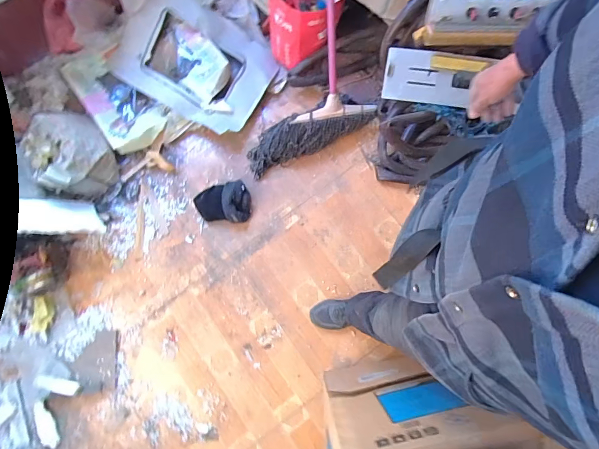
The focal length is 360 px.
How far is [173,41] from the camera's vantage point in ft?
4.672

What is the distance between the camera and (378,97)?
4.843ft

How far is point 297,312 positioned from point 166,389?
560mm

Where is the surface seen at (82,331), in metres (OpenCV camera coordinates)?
(-0.802, 0.394, 1.321)

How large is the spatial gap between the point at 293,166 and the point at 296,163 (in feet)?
0.067

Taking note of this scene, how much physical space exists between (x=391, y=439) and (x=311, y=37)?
1.274 m

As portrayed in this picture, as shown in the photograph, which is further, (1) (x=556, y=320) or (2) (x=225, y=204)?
(2) (x=225, y=204)

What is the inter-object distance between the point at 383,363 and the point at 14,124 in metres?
1.685

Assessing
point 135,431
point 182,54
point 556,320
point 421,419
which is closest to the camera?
point 556,320

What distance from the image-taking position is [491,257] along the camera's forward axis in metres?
0.277

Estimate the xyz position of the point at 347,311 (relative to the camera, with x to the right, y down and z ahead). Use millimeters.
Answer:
(171, 310, 1271)

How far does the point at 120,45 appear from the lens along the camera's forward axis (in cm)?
138.7

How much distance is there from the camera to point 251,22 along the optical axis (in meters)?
1.499

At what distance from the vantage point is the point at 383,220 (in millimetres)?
1434

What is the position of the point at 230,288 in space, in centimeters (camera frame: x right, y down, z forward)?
(-26.6, 24.8, 138.9)

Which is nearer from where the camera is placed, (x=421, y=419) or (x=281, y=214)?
(x=421, y=419)

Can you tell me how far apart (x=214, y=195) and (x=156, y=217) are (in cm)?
25.2

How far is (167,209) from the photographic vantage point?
4.689 ft

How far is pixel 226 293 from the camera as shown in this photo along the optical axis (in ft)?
4.549

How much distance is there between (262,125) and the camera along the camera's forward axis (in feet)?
4.986

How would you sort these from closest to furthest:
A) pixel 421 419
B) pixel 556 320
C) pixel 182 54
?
1. pixel 556 320
2. pixel 421 419
3. pixel 182 54

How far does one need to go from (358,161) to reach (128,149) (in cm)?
92.8

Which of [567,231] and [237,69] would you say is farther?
[237,69]
